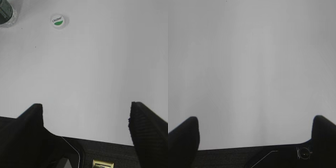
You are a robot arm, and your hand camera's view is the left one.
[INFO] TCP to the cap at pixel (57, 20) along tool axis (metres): 0.321
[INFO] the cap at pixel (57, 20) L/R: left
